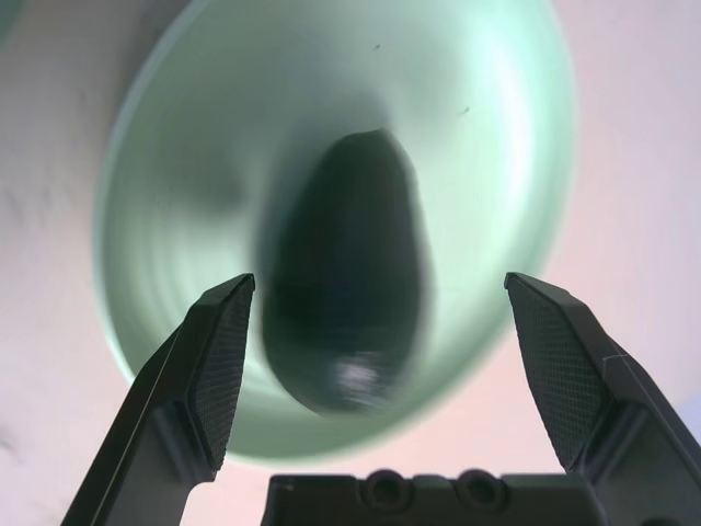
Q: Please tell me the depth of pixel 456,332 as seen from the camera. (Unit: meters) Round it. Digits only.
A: 0.21
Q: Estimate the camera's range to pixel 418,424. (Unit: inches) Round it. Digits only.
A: 10
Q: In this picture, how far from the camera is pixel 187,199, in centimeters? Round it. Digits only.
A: 13
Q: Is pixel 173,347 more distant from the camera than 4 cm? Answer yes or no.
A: Yes
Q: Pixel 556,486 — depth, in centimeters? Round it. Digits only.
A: 6
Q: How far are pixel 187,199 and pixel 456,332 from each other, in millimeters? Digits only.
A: 139
